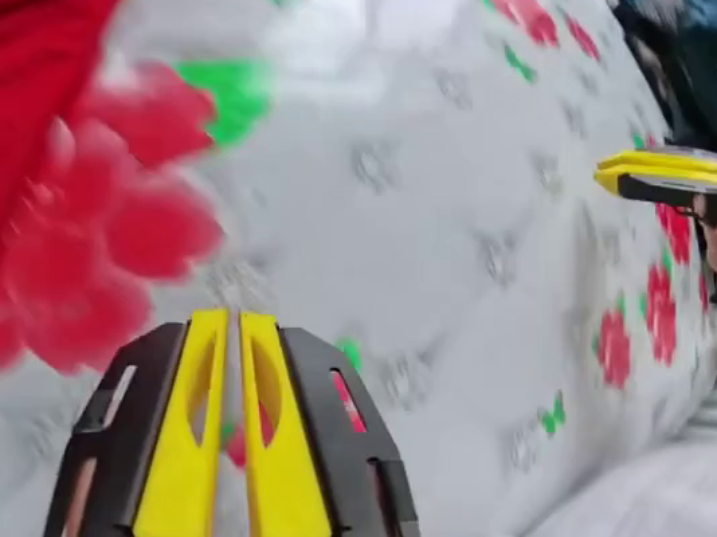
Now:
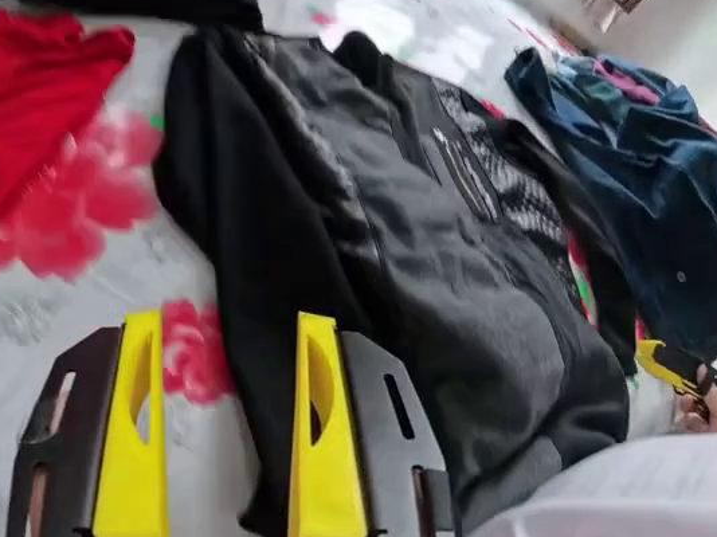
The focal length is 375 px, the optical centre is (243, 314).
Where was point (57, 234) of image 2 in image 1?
[73, 298]
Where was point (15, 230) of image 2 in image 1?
[9, 301]
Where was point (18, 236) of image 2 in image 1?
[16, 312]
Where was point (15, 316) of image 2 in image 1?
[47, 433]
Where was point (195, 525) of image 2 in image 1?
out of view
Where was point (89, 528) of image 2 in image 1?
on the gripper
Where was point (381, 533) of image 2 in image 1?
on the gripper
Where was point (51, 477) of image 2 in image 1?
on the gripper
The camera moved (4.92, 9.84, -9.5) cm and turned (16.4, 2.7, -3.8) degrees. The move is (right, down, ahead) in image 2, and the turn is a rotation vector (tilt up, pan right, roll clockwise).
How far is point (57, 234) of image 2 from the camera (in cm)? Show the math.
Match in image 1: (73, 298)
Lens distortion: too large to triangulate
Estimated depth: about 26.4 cm
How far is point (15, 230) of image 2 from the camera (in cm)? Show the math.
Match in image 1: (9, 301)
Lens distortion: too large to triangulate
Estimated depth: about 25.7 cm
